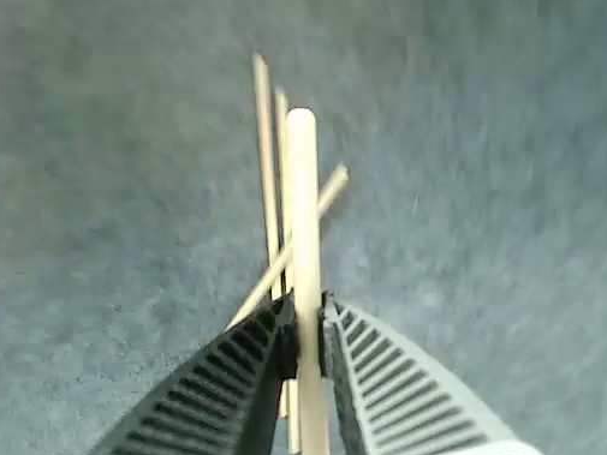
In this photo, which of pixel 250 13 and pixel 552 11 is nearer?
pixel 552 11

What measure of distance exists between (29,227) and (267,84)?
0.602 feet

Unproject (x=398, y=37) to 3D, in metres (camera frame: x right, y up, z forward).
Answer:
(0.045, 0.090, 0.257)

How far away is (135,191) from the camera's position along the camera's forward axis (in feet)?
1.054

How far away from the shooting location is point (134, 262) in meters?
0.327

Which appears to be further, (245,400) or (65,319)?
(65,319)

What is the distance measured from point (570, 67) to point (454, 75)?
49mm

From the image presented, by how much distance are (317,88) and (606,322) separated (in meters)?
0.175

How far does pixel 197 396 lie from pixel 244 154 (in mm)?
210

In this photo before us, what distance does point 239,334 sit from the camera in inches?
4.56

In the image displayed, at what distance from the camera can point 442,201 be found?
10.15 inches

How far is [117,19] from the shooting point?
12.27 inches

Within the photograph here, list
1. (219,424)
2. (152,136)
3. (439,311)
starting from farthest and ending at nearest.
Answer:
1. (152,136)
2. (439,311)
3. (219,424)

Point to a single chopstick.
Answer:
(301, 205)

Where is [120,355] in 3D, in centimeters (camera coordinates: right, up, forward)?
(-11.1, -7.8, 33.8)

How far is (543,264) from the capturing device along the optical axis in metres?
0.244

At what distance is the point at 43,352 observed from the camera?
1.180ft

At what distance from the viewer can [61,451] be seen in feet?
1.183
